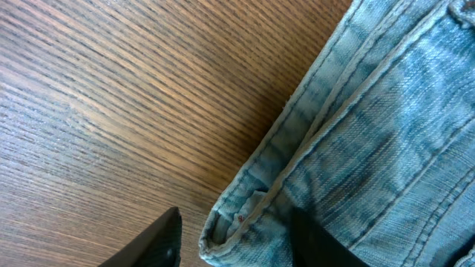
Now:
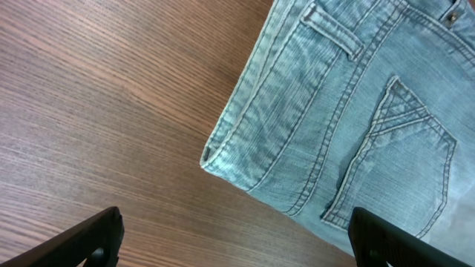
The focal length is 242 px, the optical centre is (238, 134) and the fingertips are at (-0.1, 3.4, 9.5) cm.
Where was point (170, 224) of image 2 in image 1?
out of view
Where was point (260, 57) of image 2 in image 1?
[333, 71]
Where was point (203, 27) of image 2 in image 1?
out of view
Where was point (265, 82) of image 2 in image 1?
[333, 132]
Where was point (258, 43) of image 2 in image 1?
[334, 41]
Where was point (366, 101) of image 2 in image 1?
out of view
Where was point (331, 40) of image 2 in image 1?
out of view
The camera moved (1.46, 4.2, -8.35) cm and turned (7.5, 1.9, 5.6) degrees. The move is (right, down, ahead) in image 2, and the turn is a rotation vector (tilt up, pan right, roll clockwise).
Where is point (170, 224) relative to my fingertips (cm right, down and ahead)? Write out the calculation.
Match in image 1: out of view, so can't triangulate
Depth by eye ~ 21.0 cm
Right of the camera = (x - centre x) * depth / focal length = (170 - 238) * 21.0 / 242 = -5.9 cm
Down from the camera = (y - centre y) * depth / focal length = (224 - 134) * 21.0 / 242 = 7.8 cm
Offset = (right, down, depth) - fingertips = (-5.9, 7.8, 21.0) - (-0.1, 3.4, 9.5) = (-5.8, 4.4, 11.5) cm
Between the fingers? no
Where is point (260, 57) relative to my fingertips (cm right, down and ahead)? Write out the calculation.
Match in image 1: (333, 71)
Lens distortion: small
With the camera's turn undone = (333, 71) rotated by (-7.5, -1.9, -5.6) degrees = (317, 96)
Parallax in x = 317 - 260 = 57 px
Pixels from centre = 317 - 238 = 79 px
Depth = (focal length * move right - pixels from centre * move ahead) / parallax = (242 * 1.46 - 79 * (-8.35)) / 57 = (353.32 - (-659.65)) / 57 = 1012.97 / 57 = 17.8 cm
Right of the camera = (x - centre x) * depth / focal length = (260 - 238) * 17.8 / 242 = 1.6 cm
Down from the camera = (y - centre y) * depth / focal length = (57 - 134) * 17.8 / 242 = -5.7 cm
Offset = (right, down, depth) - fingertips = (1.6, -5.7, 17.8) - (-0.1, 3.4, 9.5) = (1.7, -9.1, 8.3) cm
Between the fingers? no
